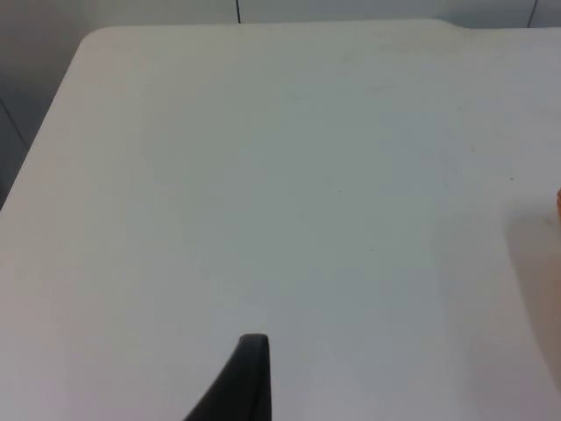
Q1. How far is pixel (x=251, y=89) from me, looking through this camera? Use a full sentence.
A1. Measured from the camera, pixel (x=251, y=89) is 67.2 cm away.

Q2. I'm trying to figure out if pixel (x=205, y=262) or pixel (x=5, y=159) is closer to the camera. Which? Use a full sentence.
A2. Comparing how far pixel (x=205, y=262) and pixel (x=5, y=159) are from the camera, the nearer is pixel (x=205, y=262).

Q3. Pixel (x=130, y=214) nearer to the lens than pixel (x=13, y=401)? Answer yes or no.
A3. no

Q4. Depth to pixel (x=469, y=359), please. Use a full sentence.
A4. Along the camera's viewing axis, pixel (x=469, y=359) is 42.6 cm out.

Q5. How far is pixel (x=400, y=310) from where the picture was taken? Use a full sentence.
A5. Along the camera's viewing axis, pixel (x=400, y=310) is 45.6 cm out.

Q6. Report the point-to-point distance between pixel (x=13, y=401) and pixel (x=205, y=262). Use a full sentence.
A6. Pixel (x=13, y=401) and pixel (x=205, y=262) sit about 18.5 cm from each other.

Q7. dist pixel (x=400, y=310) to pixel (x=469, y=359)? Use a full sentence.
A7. Between pixel (x=400, y=310) and pixel (x=469, y=359), the distance is 6.5 cm.

